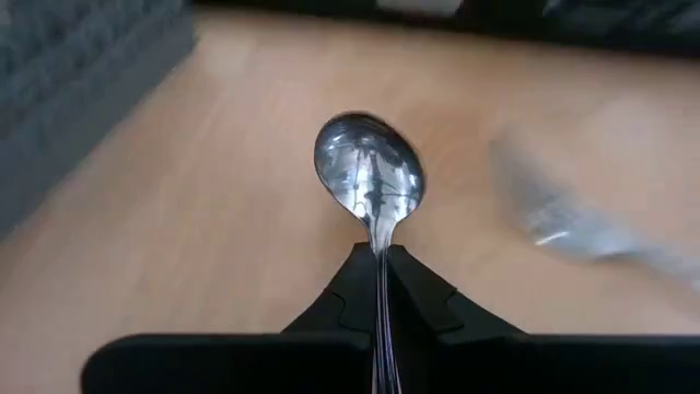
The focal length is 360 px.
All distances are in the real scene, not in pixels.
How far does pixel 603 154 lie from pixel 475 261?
97mm

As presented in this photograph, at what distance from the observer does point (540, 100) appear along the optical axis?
0.20 metres

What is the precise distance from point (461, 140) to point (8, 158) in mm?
190

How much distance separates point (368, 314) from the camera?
0.211 feet

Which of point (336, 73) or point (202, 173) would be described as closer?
point (202, 173)

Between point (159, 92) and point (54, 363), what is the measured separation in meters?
0.14

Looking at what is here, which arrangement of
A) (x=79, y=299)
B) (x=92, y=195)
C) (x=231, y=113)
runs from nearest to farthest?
1. (x=79, y=299)
2. (x=92, y=195)
3. (x=231, y=113)

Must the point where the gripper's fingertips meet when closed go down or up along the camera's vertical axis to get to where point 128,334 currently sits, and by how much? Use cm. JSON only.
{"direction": "down", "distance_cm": 2.9}

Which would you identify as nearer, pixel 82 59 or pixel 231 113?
pixel 82 59

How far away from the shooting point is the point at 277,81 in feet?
0.67

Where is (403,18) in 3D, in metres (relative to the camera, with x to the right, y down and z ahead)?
(0.032, -0.116, 0.224)

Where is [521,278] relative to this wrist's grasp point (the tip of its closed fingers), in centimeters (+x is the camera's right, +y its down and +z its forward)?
(5.7, 1.2, 3.2)

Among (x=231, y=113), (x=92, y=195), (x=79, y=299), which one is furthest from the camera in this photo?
(x=231, y=113)

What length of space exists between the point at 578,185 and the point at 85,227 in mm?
223

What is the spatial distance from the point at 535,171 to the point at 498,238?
0.04 m

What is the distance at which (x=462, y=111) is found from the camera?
19.3cm

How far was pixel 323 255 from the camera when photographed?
0.476 feet

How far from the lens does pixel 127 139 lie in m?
0.18

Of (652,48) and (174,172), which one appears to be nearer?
(174,172)

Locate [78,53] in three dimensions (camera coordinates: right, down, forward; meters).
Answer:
(-0.110, -0.059, 0.140)

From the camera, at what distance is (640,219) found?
0.16 meters

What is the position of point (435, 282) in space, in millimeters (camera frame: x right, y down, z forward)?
(18, 18, 78)

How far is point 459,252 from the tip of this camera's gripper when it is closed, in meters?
0.05

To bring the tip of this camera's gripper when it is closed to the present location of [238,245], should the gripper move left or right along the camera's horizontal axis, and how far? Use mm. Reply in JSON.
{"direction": "left", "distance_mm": 57}

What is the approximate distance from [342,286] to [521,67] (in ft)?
0.66

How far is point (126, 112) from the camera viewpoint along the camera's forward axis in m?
0.17

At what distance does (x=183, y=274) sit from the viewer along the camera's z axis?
13.9 centimetres
